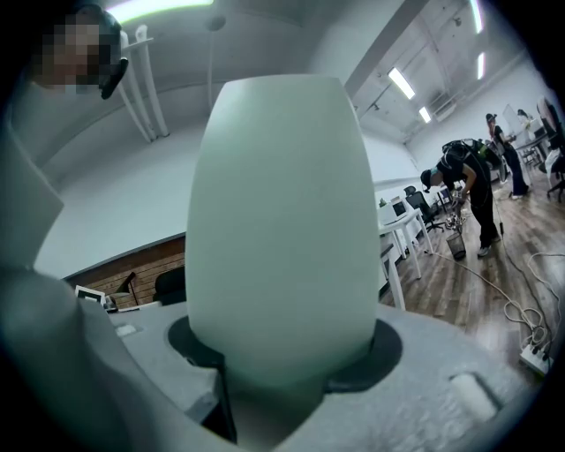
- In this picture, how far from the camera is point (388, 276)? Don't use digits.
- Seventy-four centimetres.
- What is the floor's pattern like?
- The floor has a wood-plank pattern.
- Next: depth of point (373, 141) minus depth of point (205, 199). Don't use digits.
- Two hundred sixty-three centimetres.
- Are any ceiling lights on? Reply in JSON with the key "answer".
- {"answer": "yes"}
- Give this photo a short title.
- Gripper view of a busy workspace
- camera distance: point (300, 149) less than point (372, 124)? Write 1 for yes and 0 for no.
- 1
